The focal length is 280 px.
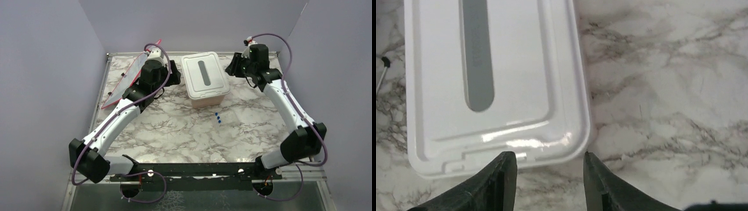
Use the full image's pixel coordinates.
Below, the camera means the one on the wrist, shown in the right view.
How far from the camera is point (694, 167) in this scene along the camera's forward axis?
341 mm

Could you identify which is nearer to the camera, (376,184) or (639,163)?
(639,163)

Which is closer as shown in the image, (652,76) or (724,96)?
(724,96)

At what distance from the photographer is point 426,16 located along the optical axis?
326mm

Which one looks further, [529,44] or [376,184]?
[376,184]

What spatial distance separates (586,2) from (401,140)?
0.419 metres

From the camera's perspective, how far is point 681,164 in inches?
13.64

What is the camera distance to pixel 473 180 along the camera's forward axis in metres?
0.101

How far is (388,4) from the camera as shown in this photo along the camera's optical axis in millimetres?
595

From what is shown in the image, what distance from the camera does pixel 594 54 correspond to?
413mm

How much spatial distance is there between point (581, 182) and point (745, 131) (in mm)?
217

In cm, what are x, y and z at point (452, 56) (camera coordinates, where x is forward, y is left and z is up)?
(30.2, 12.0, 5.3)

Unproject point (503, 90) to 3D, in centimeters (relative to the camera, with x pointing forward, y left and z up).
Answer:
(27.2, 5.7, 1.5)

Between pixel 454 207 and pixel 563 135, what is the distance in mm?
175

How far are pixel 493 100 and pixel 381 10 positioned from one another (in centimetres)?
50.2

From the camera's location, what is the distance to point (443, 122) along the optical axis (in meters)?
0.293

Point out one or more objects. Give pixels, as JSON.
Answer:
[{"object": "black wire stand", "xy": [385, 62]}]

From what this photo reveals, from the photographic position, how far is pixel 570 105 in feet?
0.813
